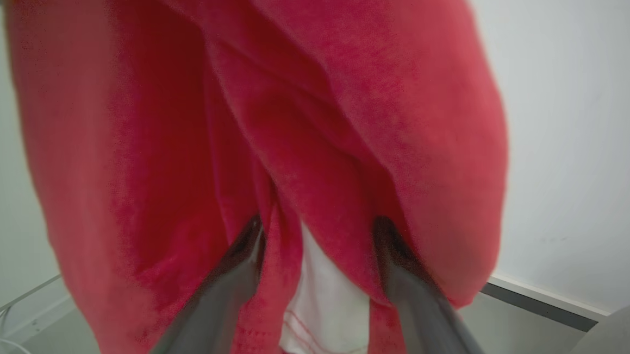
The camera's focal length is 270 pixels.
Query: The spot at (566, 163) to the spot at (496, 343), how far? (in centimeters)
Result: approximately 38.3 centimeters
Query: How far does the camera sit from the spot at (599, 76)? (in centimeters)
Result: approximately 38.7 centimeters
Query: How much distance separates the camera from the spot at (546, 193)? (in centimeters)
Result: approximately 48.2 centimeters
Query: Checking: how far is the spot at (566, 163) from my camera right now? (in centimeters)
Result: approximately 44.8 centimeters
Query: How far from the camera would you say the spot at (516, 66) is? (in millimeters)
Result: approximately 446 millimeters
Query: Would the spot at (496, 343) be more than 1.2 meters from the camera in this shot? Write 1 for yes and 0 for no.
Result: 0
